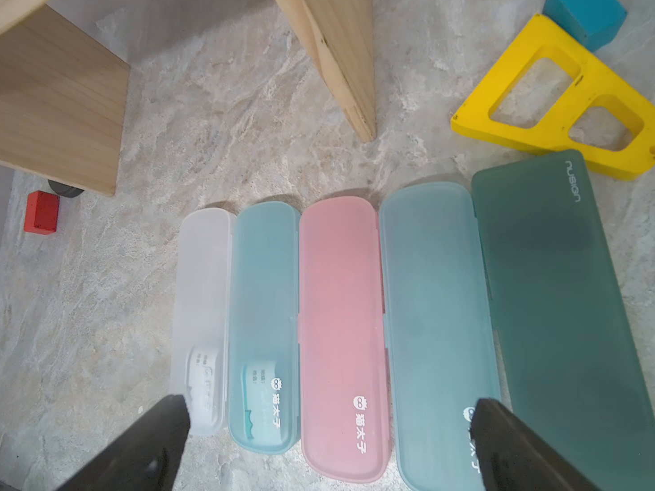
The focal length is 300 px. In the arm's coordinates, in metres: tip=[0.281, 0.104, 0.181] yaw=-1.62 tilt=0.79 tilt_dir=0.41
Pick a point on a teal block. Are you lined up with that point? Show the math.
Teal block: pixel (585, 5)
Where the gripper would land if lowered vertically: (412, 351)
Gap right in the image ~ 0.135 m
Gap up in the image ~ 0.227 m
Image right, in the arm's axes = (cos(yaw), sin(yaw)) = (cos(-1.62), sin(-1.62)) = (-0.049, -0.999)
Image up, in the arm's axes = (-sin(yaw), cos(yaw)) = (0.999, -0.049)
Move = gap right * image right + gap up * image up = 0.135 * (-0.049, -0.999) + 0.227 * (0.999, -0.049) = (0.220, -0.146) m
Goal = tip + move = (0.281, 0.104) + (0.220, -0.146) = (0.501, -0.042) m
Distance to move = sqrt(0.220**2 + (-0.146)**2) = 0.264 m
Lined up (within 0.02 m)? 0.264 >= 0.02, so no
